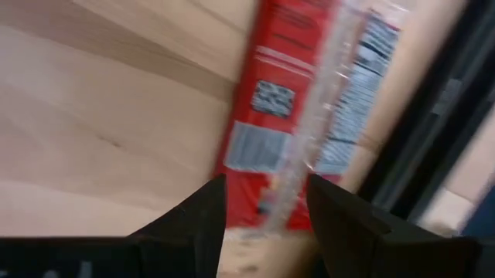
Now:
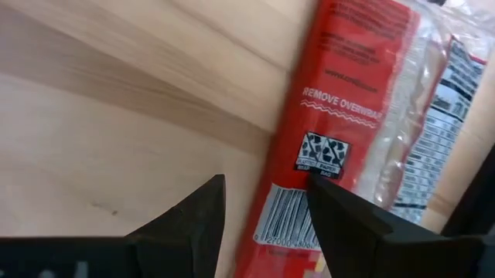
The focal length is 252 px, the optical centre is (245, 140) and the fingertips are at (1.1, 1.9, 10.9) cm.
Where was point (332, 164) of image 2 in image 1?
[281, 106]
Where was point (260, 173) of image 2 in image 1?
[227, 114]
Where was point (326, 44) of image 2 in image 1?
[274, 12]
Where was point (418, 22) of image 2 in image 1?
out of view
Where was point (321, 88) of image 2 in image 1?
[270, 46]
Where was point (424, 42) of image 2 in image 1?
[347, 12]
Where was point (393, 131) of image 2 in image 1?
[325, 81]
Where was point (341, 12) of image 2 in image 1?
out of view
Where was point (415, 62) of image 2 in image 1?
[340, 27]
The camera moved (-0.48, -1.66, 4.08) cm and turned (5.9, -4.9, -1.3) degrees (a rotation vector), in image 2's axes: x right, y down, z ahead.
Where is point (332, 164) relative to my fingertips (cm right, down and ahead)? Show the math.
Match in image 1: (281, 106)
Lens distortion: small
Corrected for the turn = (281, 106) rotated by (-5.9, 4.9, 1.3) degrees = (303, 133)
Shift in y = 133 − 164 = -31 px
Pixels from centre = 133 − 140 = -7 px
Depth = (focal length × move down − pixels from centre × move ahead) / shift = (252 × (-1.66) − (-7) × 4.08) / (-31) = (-418.32 − (-28.56)) / (-31) = -389.76 / (-31) = 12.6 cm
Right of the camera = (x − centre x) × depth / focal length = (332 − 245) × 12.6 / 252 = 4.4 cm
Down from the camera = (y − centre y) × depth / focal length = (164 − 140) × 12.6 / 252 = 1.2 cm
From the fingertips = (right, down, depth) − fingertips = (4.4, 1.2, 12.6) − (1.1, 1.9, 10.9) = (3.3, -0.7, 1.7) cm
Between the fingers? no
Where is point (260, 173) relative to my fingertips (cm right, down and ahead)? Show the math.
Match in image 1: (227, 114)
Lens distortion: small
Corrected for the turn = (227, 114) rotated by (-5.9, 4.9, 1.3) degrees = (249, 140)
Shift in y = 140 − 173 = -33 px
Pixels from centre = 140 − 140 = 0 px
Depth = (focal length × move down − pixels from centre × move ahead) / shift = (252 × (-1.66) − 0 × 4.08) / (-33) = (-418.32 − 0) / (-33) = -418.32 / (-33) = 12.7 cm
Right of the camera = (x − centre x) × depth / focal length = (260 − 245) × 12.7 / 252 = 0.8 cm
Down from the camera = (y − centre y) × depth / focal length = (173 − 140) × 12.7 / 252 = 1.7 cm
From the fingertips = (right, down, depth) − fingertips = (0.8, 1.7, 12.7) − (1.1, 1.9, 10.9) = (-0.3, -0.2, 1.8) cm
Between the fingers? no
